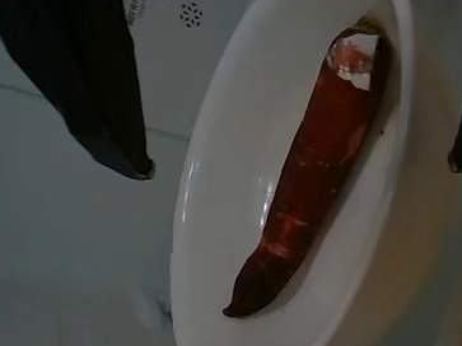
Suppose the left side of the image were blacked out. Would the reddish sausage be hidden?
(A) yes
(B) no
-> (B)
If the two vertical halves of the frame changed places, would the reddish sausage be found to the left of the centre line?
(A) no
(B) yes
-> (B)
